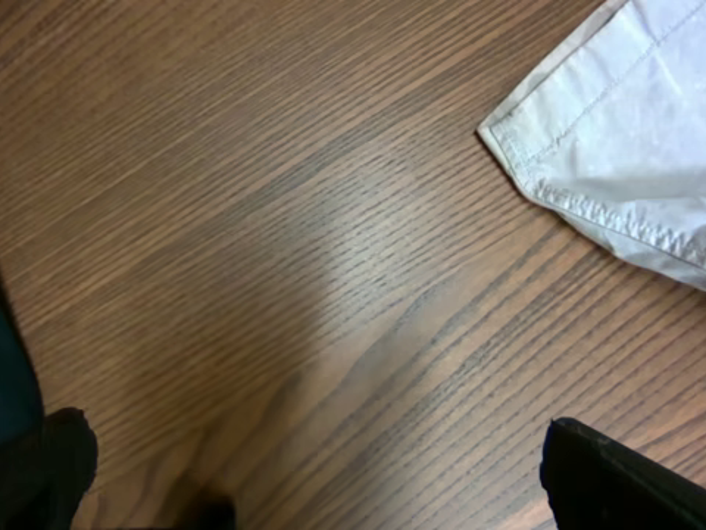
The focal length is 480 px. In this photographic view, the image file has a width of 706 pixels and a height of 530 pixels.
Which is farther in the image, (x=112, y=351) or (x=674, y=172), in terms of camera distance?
(x=674, y=172)

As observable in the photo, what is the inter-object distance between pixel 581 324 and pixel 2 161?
0.317 m

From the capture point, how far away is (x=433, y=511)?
0.246m

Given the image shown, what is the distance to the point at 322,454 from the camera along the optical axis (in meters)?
0.244

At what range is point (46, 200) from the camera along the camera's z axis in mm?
241

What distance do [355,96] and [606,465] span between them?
217 mm

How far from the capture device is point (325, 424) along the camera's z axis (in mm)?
245

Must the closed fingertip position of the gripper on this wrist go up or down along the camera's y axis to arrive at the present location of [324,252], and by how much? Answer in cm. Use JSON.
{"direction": "up", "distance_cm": 4.0}

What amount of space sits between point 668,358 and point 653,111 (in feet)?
0.426

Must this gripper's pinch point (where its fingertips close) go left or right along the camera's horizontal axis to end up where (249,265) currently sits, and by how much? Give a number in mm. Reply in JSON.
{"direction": "left", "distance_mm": 46}

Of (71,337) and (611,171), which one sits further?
(611,171)

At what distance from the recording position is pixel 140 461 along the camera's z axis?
238mm

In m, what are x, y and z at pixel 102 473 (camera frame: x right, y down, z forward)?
(-0.129, 0.107, 0.236)

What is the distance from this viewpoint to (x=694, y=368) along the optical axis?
10.16 inches

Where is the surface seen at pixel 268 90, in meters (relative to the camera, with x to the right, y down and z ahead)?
(-0.045, -0.093, 0.251)

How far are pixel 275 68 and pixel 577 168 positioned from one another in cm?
16.8

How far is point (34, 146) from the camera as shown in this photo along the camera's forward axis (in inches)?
9.51

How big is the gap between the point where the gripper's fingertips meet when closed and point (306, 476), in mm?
166

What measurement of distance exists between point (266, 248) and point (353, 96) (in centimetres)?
9.2

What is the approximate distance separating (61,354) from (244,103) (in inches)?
6.41

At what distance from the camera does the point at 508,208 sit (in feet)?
0.840

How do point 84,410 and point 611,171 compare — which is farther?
point 611,171

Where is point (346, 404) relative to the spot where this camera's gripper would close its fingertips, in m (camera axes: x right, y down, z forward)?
(0.004, 0.038, 0.151)

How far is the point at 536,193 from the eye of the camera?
25.7 centimetres

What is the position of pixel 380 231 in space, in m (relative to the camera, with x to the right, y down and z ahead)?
(0.014, -0.017, 0.251)
